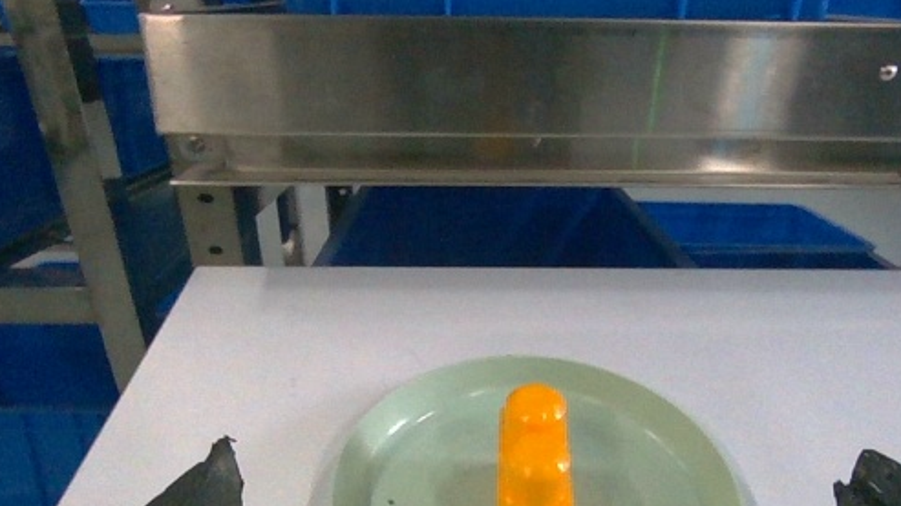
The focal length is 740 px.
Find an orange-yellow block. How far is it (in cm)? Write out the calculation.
Location: (534, 484)
Endpoints: (498, 475), (571, 477)
Apparent size = sqrt((571 - 498)^2 + (477 - 475)^2) = 73 px
Real size ≈ 2.8 cm
Distance = focal length * real size / apparent size = 740 * 2.8 / 73 = 28.4 cm
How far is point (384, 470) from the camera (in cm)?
34.8
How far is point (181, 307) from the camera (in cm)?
48.8
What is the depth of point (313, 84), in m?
0.43
